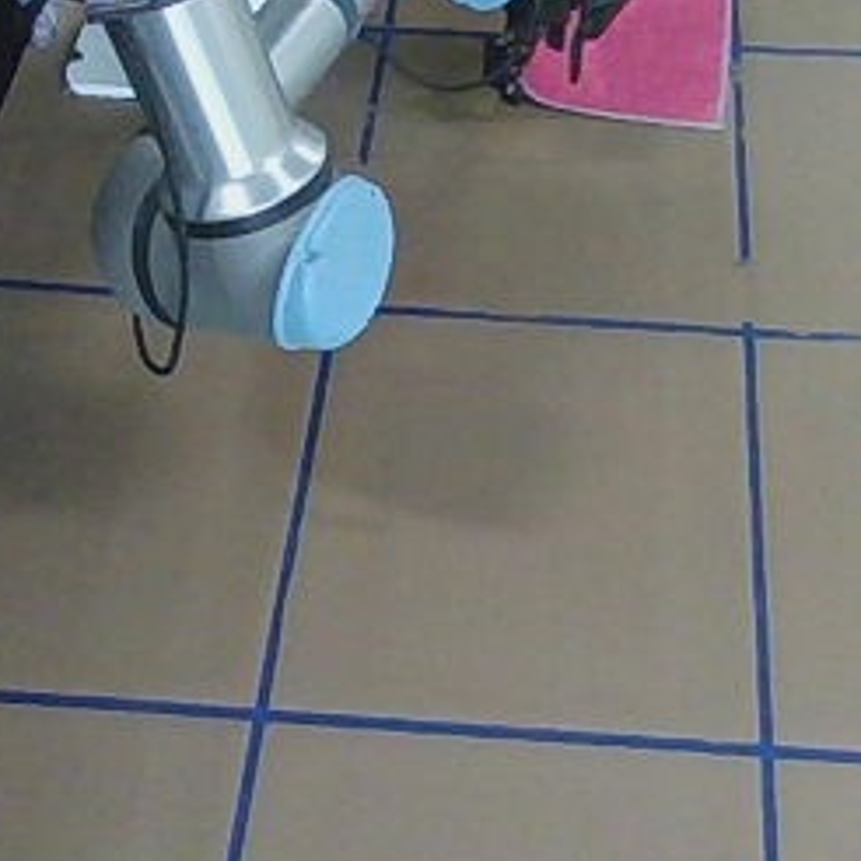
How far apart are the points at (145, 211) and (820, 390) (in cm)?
64.2
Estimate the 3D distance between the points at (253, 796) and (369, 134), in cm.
70.4
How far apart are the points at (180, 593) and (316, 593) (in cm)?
11.4
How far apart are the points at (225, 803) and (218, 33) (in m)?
0.580
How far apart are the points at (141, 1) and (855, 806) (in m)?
0.765
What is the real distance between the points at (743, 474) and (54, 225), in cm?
73.2
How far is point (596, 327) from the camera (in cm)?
123.1
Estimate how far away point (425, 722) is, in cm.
101.6
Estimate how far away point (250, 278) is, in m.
0.829
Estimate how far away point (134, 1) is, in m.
0.720
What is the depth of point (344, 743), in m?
1.007
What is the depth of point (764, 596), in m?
1.076
